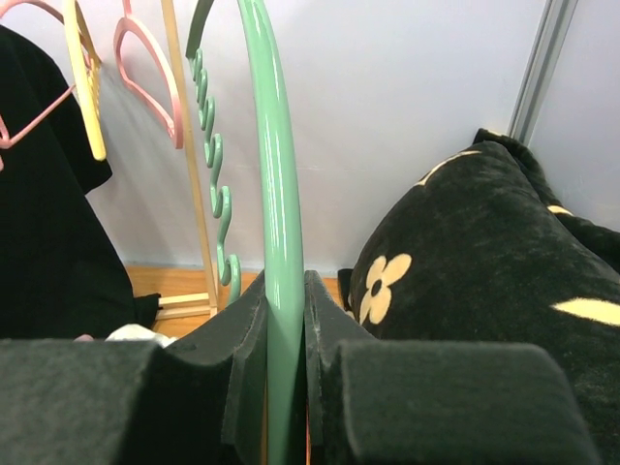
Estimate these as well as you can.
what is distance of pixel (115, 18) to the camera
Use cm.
62.6 cm
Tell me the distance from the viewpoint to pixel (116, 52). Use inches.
24.4 in
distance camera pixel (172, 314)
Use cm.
69.7 cm
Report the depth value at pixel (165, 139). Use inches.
28.5 in
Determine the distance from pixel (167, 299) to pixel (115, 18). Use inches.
19.3 in
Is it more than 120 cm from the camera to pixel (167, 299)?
no
